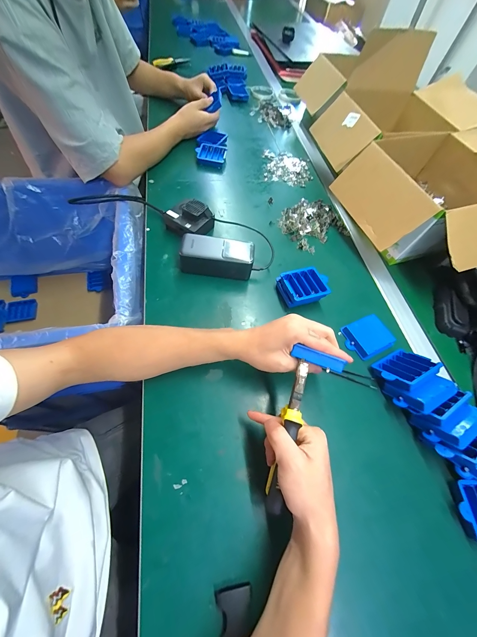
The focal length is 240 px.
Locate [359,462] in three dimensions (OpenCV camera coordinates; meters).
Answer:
(0.162, 0.196, 0.328)

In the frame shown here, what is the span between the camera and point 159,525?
0.271 meters

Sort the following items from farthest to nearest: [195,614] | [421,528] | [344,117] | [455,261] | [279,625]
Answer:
[344,117] > [455,261] > [421,528] > [195,614] > [279,625]

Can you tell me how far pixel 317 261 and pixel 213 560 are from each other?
1.628 ft

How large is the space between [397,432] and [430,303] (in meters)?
0.267

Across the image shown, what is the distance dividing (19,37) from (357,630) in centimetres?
87.2

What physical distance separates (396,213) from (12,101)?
785 millimetres

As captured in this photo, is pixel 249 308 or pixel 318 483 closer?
pixel 318 483

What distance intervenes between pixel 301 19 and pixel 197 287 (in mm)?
1816

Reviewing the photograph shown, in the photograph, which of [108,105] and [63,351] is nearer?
[63,351]

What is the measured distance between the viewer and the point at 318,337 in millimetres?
289

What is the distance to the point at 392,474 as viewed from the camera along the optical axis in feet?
1.066

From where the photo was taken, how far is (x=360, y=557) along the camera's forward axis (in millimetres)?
284

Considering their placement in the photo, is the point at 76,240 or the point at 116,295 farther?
the point at 76,240

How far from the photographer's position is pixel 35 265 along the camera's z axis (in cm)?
62.8

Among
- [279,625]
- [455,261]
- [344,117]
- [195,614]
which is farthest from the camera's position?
[344,117]

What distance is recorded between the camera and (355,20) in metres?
1.568

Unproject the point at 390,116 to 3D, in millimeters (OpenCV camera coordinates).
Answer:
(402, -536, 656)

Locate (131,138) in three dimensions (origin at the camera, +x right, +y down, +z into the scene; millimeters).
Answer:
(-225, -377, 502)

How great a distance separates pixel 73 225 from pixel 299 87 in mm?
763

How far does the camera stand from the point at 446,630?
25.4cm

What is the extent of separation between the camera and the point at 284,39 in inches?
36.56

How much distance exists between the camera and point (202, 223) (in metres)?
0.470
